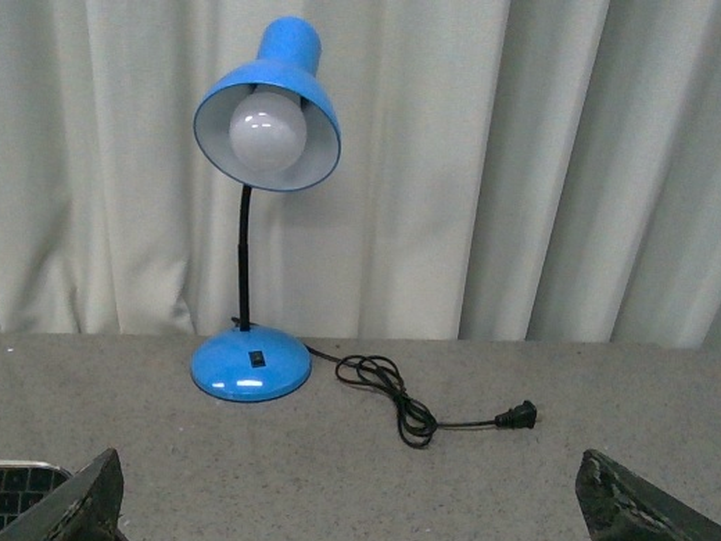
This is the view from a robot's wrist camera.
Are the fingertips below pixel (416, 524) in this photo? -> No
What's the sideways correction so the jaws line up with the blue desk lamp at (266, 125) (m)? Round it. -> Left by 0.03 m
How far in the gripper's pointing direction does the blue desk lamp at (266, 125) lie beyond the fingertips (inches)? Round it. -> 14 in
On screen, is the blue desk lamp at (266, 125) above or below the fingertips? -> Above
